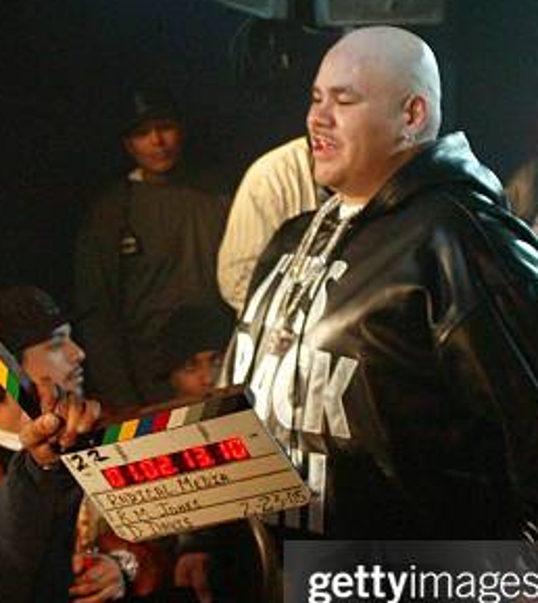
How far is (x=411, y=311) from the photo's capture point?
2908 millimetres

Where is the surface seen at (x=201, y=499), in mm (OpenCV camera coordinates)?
(-109, 320, 2810)

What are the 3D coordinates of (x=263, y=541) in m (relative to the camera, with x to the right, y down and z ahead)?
(-0.01, 0.42, 3.06)

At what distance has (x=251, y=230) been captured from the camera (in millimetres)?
3177

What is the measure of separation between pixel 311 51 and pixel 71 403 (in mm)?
802

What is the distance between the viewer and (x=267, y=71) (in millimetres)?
3148

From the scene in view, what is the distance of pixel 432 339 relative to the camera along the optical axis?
2.89 meters

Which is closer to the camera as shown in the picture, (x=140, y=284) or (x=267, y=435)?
(x=267, y=435)

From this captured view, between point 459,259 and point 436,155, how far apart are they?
0.20 meters

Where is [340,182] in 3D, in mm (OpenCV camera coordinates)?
(126, -207, 3070)

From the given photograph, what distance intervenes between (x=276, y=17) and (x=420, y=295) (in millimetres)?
600

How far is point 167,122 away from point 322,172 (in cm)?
31

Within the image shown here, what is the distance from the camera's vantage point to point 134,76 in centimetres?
319

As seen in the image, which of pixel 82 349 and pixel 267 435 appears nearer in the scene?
pixel 267 435

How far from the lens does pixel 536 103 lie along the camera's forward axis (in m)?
3.11

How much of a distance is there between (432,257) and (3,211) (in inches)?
32.2

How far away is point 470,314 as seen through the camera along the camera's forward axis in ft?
9.42

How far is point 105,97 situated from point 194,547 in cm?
84

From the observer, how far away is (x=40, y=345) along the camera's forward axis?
321 centimetres

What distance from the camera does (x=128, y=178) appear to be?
10.5 ft
